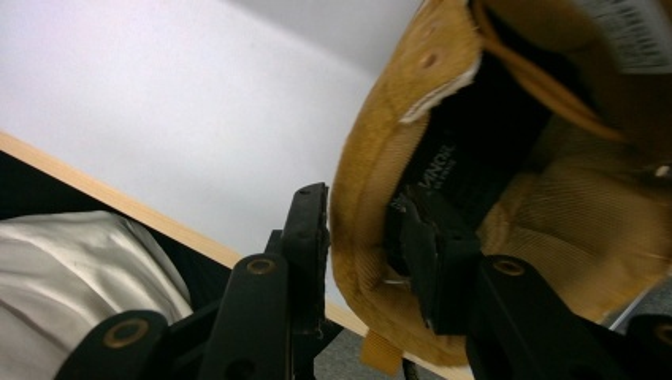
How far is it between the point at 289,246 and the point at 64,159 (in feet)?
0.89

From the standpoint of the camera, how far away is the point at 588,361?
48 mm

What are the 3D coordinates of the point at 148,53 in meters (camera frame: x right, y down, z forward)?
(-0.129, -0.096, 0.237)

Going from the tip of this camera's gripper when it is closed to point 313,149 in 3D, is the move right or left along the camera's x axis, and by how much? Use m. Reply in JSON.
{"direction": "left", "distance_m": 0.024}

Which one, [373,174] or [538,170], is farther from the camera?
[538,170]

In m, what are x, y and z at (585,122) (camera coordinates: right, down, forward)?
(0.090, -0.025, 0.123)

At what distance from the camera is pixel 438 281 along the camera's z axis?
7.9 cm

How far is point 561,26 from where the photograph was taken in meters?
0.11

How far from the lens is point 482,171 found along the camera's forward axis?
19.0 centimetres

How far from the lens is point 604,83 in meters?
0.11

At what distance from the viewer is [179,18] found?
0.755 feet

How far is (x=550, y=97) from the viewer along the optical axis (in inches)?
4.86

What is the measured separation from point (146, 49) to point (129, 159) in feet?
0.26

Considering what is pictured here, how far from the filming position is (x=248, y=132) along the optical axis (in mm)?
244

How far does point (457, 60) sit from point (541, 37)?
0.06m

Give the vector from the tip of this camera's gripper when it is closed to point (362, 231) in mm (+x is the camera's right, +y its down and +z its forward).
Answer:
(0, 5, 0)

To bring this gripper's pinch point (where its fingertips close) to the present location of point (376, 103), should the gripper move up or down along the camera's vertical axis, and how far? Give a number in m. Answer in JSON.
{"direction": "up", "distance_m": 0.034}

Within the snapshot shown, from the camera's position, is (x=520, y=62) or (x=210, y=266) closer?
(x=520, y=62)

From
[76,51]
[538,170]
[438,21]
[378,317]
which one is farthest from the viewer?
[76,51]

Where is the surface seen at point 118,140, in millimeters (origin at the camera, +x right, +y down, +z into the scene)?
(-160, -38, 253)

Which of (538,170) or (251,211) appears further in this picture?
(251,211)

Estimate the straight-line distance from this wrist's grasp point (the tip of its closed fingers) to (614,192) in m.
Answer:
0.09

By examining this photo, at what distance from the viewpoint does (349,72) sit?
23.0 cm

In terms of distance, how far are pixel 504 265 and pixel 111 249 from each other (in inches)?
13.64

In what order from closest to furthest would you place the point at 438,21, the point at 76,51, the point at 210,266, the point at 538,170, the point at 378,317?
the point at 438,21, the point at 378,317, the point at 538,170, the point at 76,51, the point at 210,266

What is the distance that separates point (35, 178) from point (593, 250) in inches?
15.63

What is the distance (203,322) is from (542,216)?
0.448 ft
